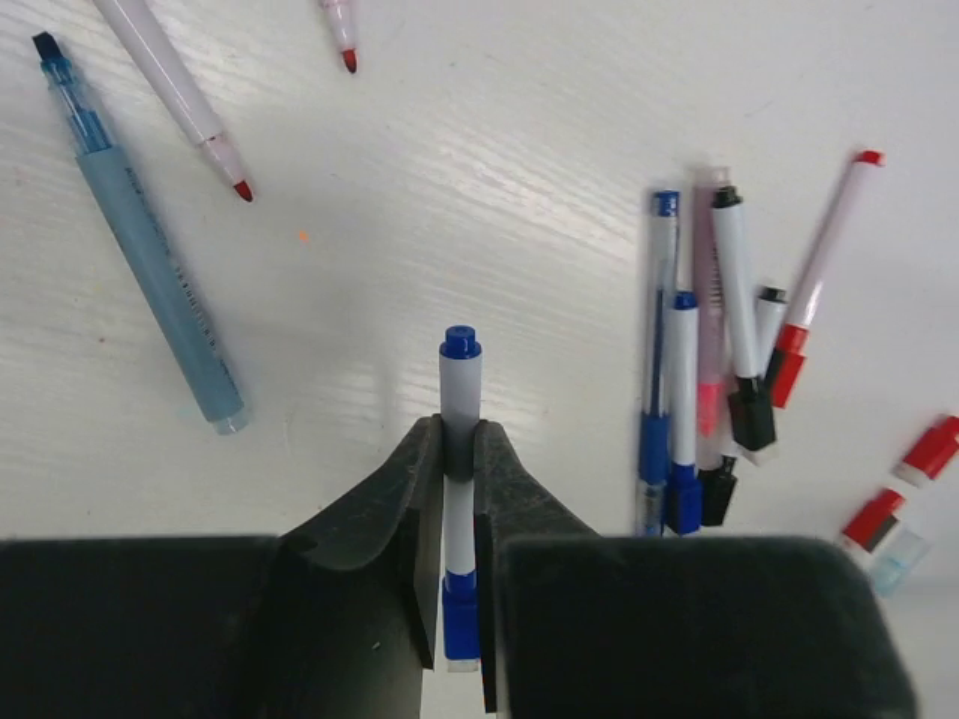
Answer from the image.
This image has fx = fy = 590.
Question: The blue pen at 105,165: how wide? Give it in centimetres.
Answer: 1.0 cm.

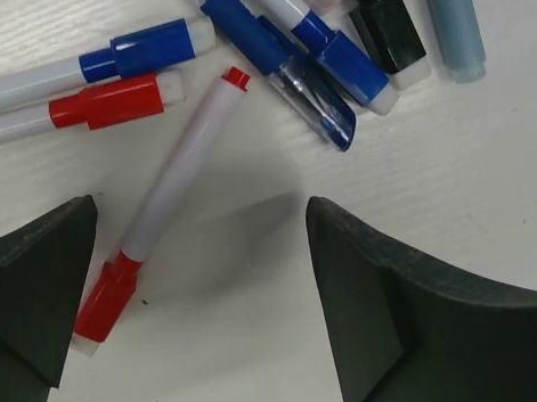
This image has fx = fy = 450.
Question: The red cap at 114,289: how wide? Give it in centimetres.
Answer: 1.3 cm.

